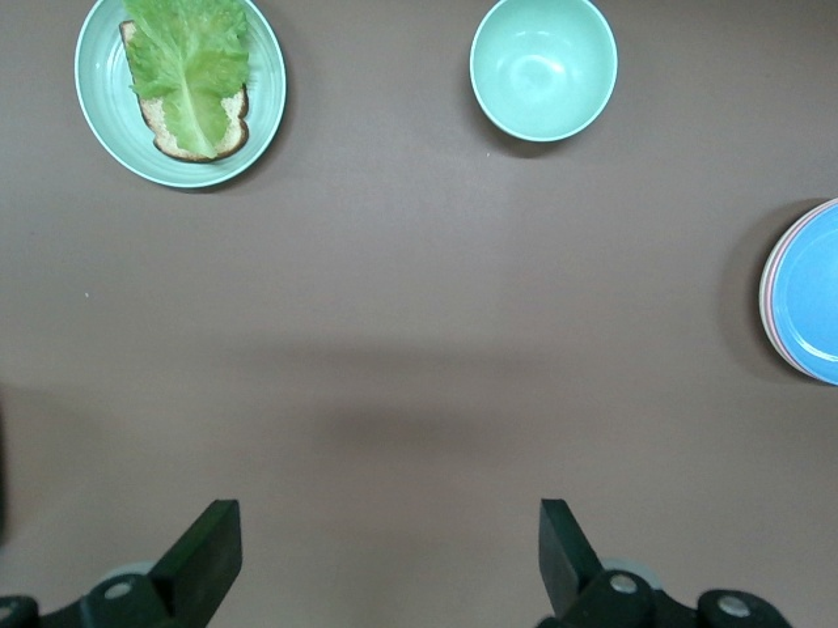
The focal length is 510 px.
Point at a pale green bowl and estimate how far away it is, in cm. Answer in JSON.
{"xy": [542, 52], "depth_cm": 49.5}
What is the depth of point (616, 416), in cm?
56.1
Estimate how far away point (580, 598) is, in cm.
10.3
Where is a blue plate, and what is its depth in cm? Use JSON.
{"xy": [804, 295], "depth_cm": 53.0}
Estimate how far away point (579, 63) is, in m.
0.49
